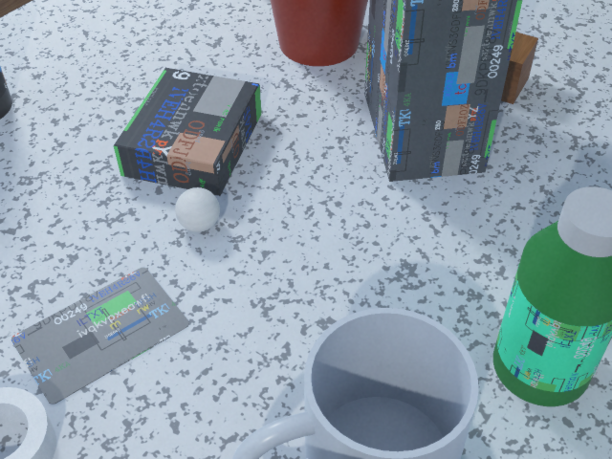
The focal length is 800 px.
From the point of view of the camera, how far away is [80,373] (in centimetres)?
43.1

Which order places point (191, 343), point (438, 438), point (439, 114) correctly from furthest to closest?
point (439, 114) > point (191, 343) > point (438, 438)

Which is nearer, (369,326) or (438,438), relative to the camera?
(369,326)

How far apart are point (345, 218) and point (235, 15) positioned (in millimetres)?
245

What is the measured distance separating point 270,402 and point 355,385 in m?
0.048

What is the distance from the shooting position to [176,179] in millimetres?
521

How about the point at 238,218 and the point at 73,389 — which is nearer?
the point at 73,389

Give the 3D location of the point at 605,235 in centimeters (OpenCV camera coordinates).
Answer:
(12.6, 0.3, 33.5)

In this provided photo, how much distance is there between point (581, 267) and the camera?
349 mm

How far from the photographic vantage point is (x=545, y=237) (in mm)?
364

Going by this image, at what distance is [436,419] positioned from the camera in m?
0.401

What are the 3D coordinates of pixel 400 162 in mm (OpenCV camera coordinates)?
(61, -44, 516)

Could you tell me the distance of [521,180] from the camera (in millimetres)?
529

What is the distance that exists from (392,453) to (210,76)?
329 mm

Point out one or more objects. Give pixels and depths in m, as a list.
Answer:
- bottle (559, 305): 0.357 m
- card (98, 334): 0.448 m
- box (189, 130): 0.522 m
- ball (197, 209): 0.481 m

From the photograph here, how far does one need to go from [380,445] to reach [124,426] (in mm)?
131

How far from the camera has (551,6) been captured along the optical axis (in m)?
0.668

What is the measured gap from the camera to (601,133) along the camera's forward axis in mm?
560
